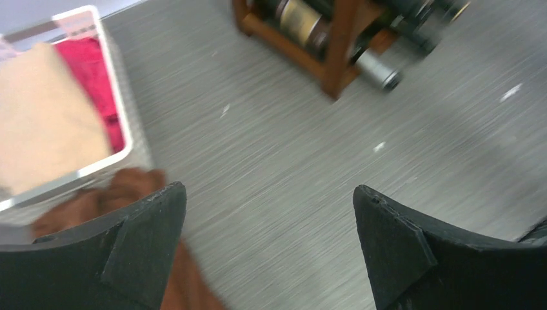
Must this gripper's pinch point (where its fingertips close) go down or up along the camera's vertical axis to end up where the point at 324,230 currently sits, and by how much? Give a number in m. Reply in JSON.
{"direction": "down", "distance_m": 0.078}

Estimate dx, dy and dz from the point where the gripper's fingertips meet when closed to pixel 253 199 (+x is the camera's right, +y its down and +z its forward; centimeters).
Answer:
(-2.5, 4.0, 23.3)

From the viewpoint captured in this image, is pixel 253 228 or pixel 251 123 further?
pixel 251 123

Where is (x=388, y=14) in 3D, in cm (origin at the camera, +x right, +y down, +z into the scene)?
(18.2, -22.5, 43.7)

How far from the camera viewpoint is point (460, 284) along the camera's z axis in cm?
6.2

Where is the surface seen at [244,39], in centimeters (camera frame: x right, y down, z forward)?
(-5.3, -21.4, 50.6)

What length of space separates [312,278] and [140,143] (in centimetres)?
29.2

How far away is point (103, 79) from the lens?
37.8 centimetres

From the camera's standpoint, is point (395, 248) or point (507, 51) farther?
point (507, 51)

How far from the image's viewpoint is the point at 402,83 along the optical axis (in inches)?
17.60

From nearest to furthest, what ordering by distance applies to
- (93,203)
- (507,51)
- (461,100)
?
(93,203) < (461,100) < (507,51)

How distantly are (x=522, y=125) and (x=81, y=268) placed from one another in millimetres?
539

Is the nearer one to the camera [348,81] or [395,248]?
[395,248]

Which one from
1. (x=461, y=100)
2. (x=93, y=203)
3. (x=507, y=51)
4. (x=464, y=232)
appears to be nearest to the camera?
(x=464, y=232)

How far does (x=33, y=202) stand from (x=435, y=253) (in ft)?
1.349

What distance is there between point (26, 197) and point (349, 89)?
45.3 centimetres

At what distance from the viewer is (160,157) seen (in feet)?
1.361

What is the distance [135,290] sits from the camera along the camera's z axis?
0.317 ft

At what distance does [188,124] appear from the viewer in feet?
1.433

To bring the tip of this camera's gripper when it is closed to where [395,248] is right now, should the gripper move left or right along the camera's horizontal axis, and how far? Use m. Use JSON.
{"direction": "right", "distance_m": 0.045}

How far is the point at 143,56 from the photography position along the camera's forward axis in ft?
1.646

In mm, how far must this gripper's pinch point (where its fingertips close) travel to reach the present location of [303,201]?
236

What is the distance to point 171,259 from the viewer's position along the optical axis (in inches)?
5.14

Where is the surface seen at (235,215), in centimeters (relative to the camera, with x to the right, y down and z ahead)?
(-5.1, 7.8, 37.4)

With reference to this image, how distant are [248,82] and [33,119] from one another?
29.2 centimetres

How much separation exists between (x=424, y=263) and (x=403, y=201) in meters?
0.321

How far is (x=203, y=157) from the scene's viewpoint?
0.412m
